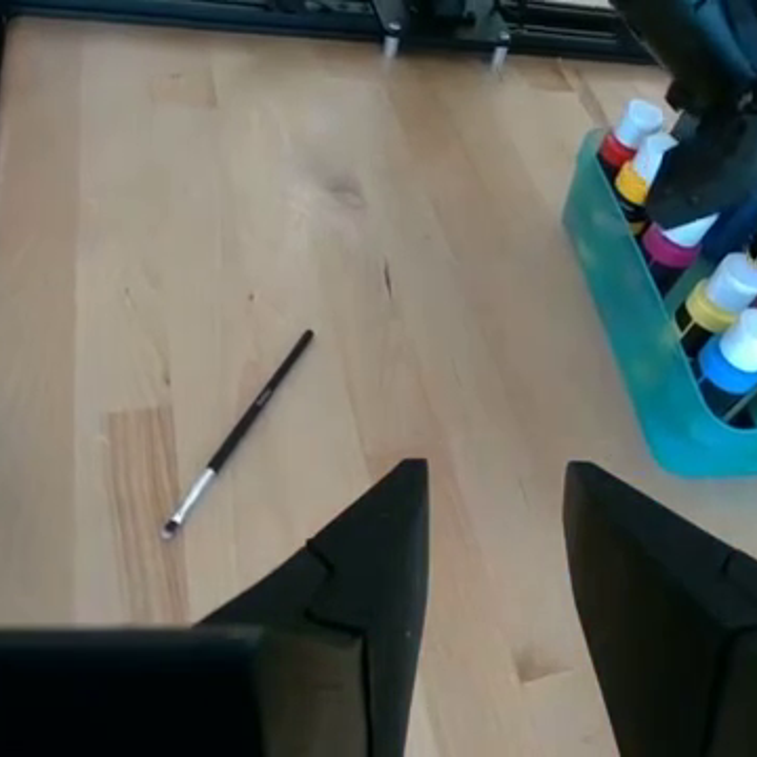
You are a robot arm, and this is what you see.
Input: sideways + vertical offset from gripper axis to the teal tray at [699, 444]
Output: Shift 13.2cm right and 11.4cm down.
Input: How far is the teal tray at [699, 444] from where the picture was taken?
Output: It's about 37.8cm away.
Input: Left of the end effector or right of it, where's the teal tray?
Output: The teal tray? right.
